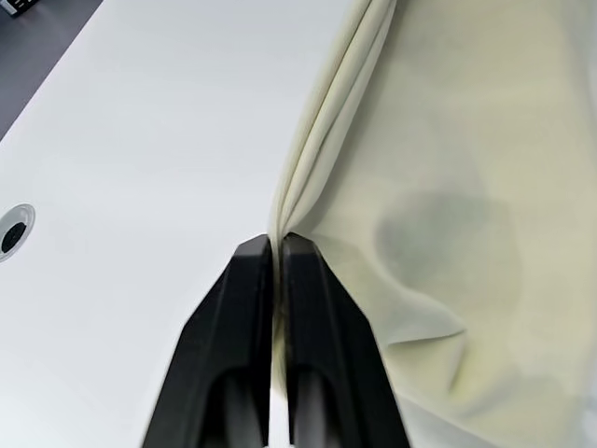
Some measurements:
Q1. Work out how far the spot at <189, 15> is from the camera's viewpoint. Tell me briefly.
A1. That's 337 millimetres.

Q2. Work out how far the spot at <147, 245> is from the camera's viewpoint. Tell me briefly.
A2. That's 224 millimetres.

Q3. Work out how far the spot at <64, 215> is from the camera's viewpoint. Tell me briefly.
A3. That's 262 millimetres.

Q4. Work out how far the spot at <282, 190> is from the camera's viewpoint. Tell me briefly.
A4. That's 89 millimetres.

